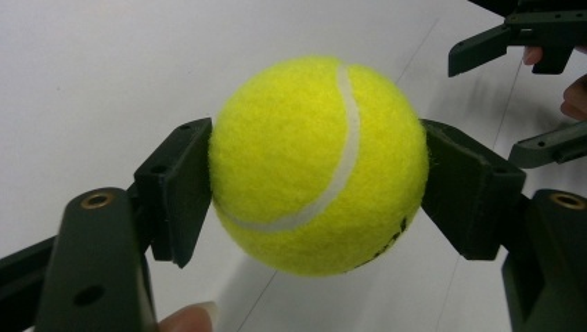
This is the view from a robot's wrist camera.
Which one is deeper in the image, the tennis ball at (319, 166) or the surface at (468, 307)?
the surface at (468, 307)
Give an estimate of the distance between the tennis ball at (319, 166) and the surface at (468, 307).
16.5 cm
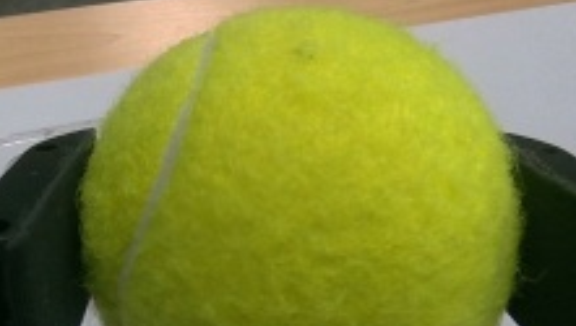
Which one is deeper in the image, the surface at (108, 16) or the surface at (431, 296)?
the surface at (108, 16)
Give an estimate of the distance between the tennis ball at (301, 220) and the surface at (181, 9).
36.6 cm
